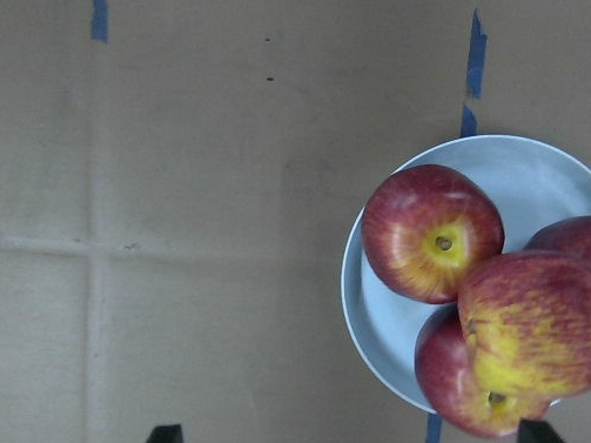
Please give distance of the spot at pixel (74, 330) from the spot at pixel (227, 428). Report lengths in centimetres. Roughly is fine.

12 centimeters

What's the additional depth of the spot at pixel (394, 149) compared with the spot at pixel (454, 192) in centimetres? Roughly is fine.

7 centimeters

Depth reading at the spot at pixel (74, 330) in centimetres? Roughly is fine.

37 centimeters

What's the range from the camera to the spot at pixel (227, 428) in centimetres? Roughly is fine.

37 centimeters

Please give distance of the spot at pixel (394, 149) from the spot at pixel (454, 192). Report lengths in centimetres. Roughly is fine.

8 centimeters

